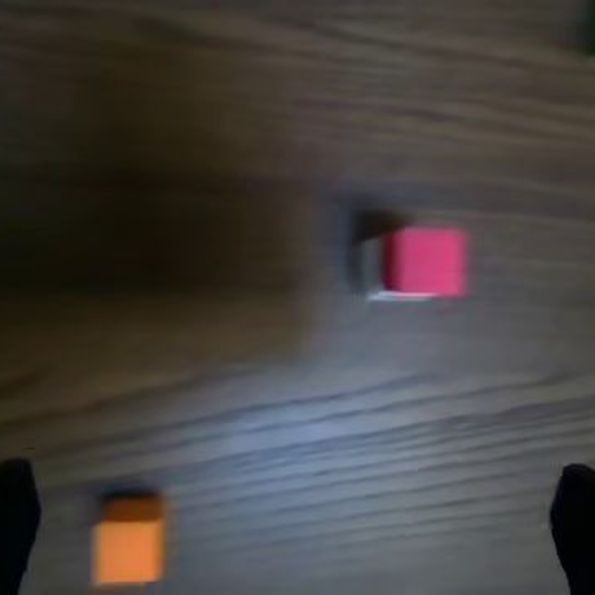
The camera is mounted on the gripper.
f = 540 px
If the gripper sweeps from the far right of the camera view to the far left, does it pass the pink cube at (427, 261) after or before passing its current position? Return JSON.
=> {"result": "before"}
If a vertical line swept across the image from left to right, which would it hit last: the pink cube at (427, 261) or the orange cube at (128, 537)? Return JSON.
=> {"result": "the pink cube"}
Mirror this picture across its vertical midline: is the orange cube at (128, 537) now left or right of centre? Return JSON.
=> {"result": "right"}
